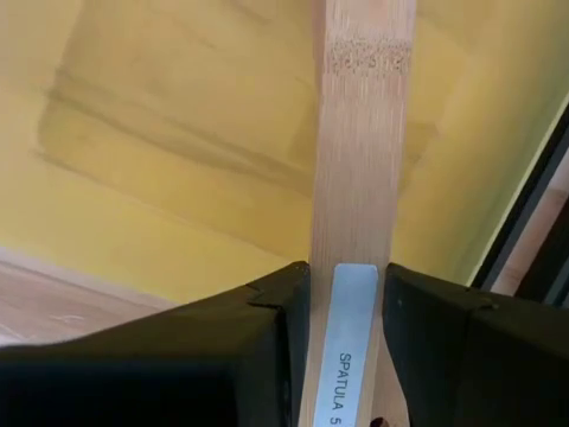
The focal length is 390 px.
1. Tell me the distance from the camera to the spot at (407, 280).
I'd estimate 85 mm.
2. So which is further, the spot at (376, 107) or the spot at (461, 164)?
The spot at (461, 164) is the more distant one.
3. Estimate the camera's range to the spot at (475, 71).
The spot at (475, 71) sits about 186 mm away.
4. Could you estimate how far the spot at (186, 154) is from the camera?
The camera is 180 mm from the spot at (186, 154).
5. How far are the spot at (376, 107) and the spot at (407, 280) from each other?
Somewhere around 42 mm.
